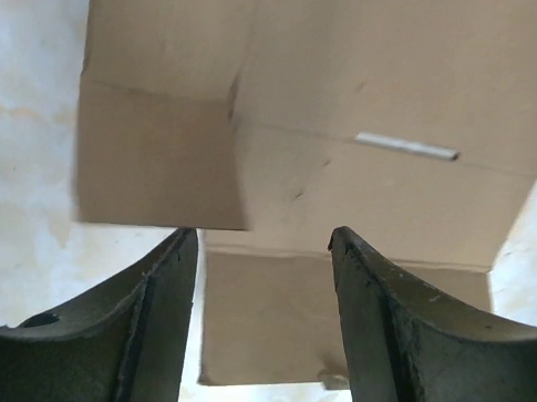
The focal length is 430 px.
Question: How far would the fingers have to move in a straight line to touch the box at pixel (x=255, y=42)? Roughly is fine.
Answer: 8 centimeters away.

